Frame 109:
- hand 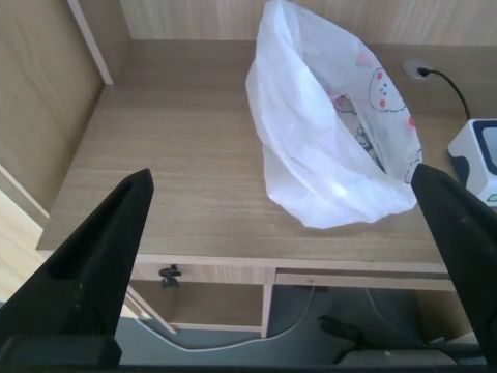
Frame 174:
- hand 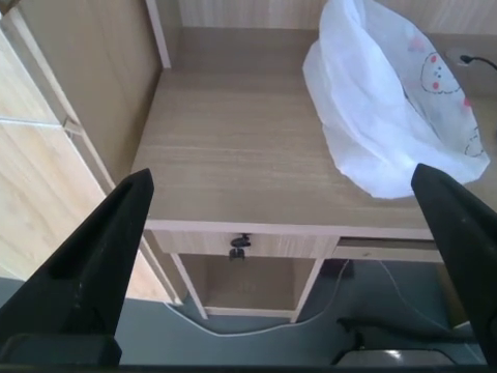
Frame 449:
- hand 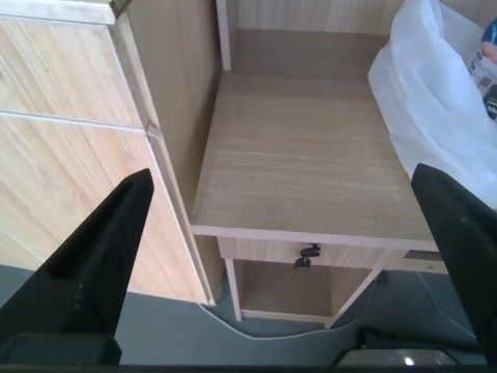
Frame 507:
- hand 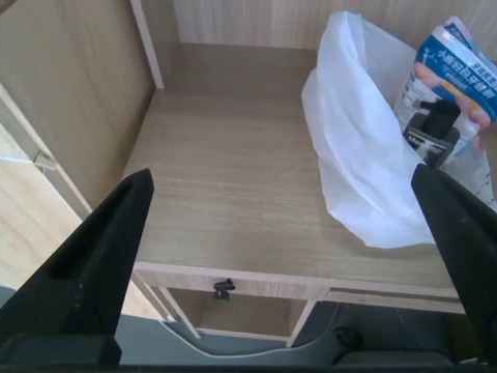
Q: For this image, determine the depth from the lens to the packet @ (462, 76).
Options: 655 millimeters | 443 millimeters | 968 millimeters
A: 443 millimeters
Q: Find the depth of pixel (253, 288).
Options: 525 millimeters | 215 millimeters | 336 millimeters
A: 525 millimeters
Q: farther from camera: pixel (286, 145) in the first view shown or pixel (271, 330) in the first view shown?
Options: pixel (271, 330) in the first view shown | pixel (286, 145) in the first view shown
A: pixel (271, 330) in the first view shown
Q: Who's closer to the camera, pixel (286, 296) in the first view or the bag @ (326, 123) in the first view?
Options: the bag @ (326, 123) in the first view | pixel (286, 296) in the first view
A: the bag @ (326, 123) in the first view
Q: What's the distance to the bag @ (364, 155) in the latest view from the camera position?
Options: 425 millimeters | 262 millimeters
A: 425 millimeters
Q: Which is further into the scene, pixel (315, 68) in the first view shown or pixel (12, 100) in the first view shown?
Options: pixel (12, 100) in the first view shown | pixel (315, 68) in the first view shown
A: pixel (315, 68) in the first view shown
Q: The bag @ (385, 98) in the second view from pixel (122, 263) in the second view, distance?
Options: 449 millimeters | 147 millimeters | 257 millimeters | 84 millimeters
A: 449 millimeters
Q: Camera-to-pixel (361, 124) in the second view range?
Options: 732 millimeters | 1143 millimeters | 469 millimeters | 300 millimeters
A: 469 millimeters
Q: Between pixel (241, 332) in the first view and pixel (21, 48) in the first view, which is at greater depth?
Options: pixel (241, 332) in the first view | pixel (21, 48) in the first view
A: pixel (241, 332) in the first view
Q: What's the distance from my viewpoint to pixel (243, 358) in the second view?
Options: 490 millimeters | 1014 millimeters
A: 1014 millimeters
